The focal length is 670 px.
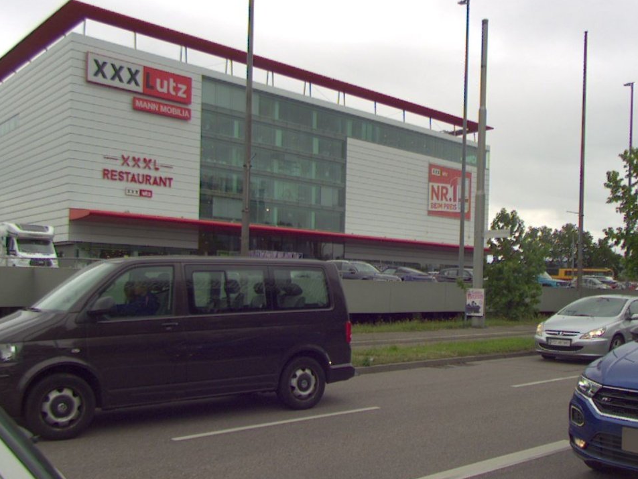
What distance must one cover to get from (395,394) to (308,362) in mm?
1689

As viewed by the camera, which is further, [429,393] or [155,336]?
[429,393]

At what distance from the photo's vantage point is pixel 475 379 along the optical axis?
11.0 meters

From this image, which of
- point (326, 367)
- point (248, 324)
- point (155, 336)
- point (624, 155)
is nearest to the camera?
point (155, 336)

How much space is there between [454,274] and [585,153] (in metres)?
7.31

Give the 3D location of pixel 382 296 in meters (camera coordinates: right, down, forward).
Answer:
(2.54, 2.21, 26.75)

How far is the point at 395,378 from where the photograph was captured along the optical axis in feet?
37.3

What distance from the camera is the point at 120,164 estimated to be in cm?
7541

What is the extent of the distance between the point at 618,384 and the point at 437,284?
24.4 metres

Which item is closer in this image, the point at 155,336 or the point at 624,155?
the point at 155,336

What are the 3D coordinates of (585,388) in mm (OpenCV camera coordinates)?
(2109, 1139, 5158)

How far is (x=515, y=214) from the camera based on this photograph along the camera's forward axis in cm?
2542

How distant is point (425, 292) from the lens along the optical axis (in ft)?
93.5

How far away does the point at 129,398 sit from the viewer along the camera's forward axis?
7.28 meters

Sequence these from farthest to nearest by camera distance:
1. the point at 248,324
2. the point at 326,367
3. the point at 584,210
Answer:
the point at 584,210, the point at 326,367, the point at 248,324

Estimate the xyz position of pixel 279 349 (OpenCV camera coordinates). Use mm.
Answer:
(-503, 1341, 8324)

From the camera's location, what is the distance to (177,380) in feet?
25.1

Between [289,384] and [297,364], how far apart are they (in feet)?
0.92

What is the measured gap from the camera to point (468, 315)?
80.1 ft

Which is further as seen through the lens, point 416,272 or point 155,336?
point 416,272

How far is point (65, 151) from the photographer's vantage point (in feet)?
237

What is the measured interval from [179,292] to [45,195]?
75062 millimetres

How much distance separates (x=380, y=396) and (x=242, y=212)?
833 centimetres
